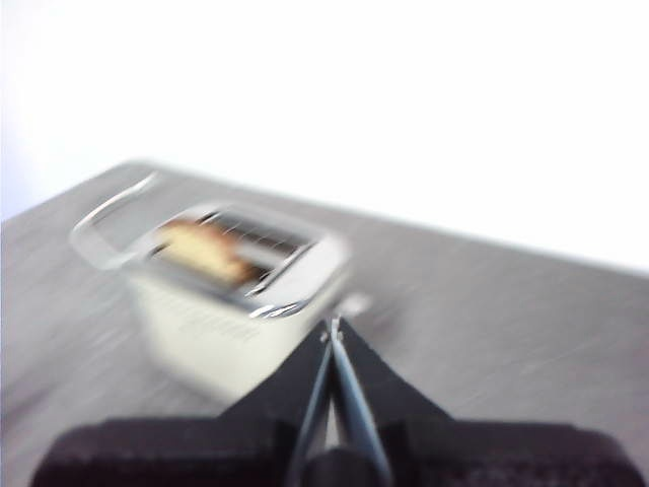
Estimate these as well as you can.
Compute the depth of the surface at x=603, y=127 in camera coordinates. 66.2 centimetres
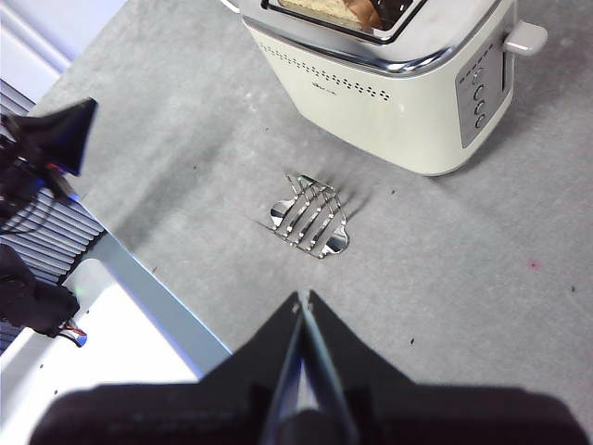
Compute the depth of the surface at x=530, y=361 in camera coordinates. 36.0 centimetres
